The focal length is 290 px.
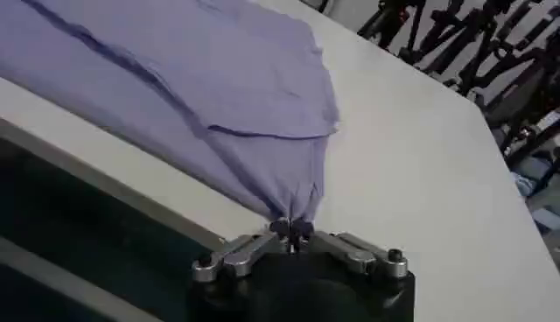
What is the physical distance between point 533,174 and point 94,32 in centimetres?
169.4

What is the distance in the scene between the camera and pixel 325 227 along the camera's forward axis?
0.25 metres

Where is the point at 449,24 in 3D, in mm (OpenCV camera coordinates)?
(572, -488, 989)

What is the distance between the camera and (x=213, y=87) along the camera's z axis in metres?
0.30

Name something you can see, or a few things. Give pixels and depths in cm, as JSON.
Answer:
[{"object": "shirt", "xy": [193, 80], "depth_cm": 29.8}]

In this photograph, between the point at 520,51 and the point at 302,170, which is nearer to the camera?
the point at 302,170

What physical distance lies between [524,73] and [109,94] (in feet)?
4.51

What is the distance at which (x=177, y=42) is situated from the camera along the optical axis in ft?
1.09

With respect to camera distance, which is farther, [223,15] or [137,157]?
[223,15]

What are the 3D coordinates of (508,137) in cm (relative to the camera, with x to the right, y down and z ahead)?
(90.6, -11.5, 115.2)

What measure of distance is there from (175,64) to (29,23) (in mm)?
125

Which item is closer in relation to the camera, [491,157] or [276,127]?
[276,127]

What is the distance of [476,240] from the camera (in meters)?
0.33

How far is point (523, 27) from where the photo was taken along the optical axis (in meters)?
1.14

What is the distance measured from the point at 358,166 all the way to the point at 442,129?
0.839 feet

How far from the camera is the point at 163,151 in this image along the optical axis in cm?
23.1

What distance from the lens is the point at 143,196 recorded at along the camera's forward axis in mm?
205

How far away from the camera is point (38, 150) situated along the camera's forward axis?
204 mm
